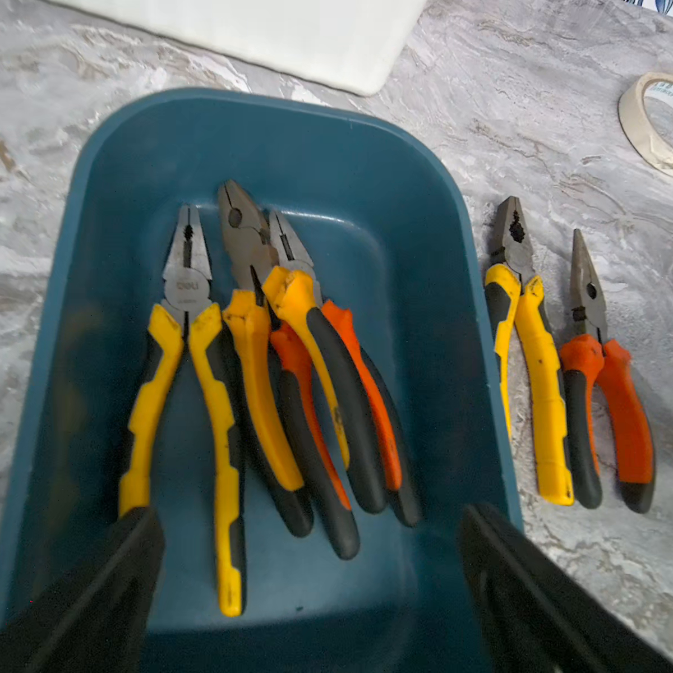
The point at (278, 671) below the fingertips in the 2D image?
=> Yes.
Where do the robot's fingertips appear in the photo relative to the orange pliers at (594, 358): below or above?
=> The robot's fingertips appear below the orange pliers at (594, 358) in the photo.
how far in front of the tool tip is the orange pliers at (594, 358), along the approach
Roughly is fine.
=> ~5 inches.
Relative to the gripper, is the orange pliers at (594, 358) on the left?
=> No.
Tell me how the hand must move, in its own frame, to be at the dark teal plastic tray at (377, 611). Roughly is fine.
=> You'd move 1 inch to the right, 4 inches down and 1 inch forward.
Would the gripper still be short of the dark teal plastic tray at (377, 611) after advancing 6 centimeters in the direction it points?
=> No.
